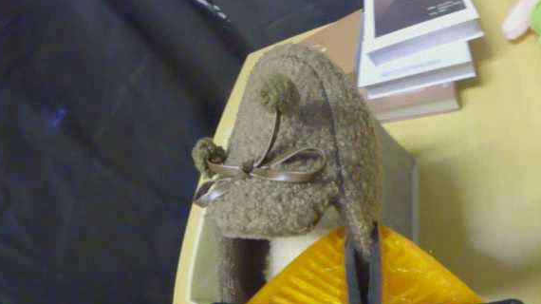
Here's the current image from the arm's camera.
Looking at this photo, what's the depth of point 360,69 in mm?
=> About 441 millimetres from the camera.
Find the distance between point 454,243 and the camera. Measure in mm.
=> That's 320 millimetres.
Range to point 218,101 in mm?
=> 951 millimetres or so.
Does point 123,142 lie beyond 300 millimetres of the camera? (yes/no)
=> Yes.
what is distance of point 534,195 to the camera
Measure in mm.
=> It's roughly 267 millimetres from the lens.
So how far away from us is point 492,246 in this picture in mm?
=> 284 millimetres, roughly.
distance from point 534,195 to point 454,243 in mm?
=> Roughly 121 millimetres in a straight line.
